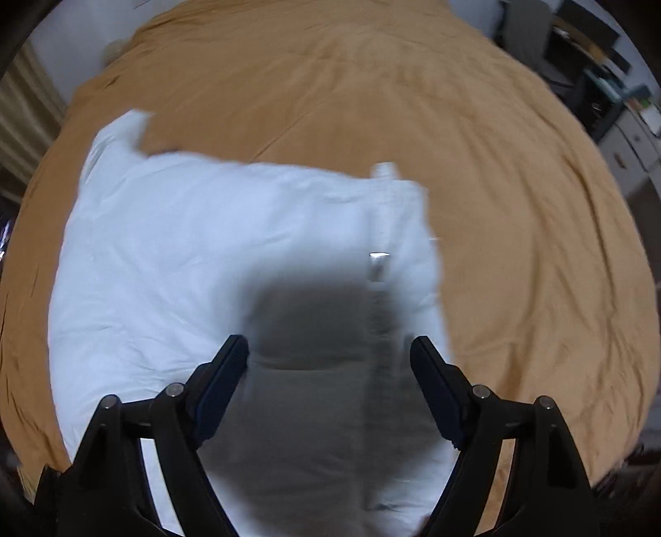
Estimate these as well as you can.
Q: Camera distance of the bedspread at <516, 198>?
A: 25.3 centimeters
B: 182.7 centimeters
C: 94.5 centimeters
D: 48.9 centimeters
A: A
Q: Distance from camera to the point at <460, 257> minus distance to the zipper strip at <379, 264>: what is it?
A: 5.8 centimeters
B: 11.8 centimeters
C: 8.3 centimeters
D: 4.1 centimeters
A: C
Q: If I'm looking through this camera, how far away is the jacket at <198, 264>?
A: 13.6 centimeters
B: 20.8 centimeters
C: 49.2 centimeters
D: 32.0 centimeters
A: A
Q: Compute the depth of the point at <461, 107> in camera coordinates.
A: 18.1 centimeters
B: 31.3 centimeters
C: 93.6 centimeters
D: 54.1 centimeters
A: B
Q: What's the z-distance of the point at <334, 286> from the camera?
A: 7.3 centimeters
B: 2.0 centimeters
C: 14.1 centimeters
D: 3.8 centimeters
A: C
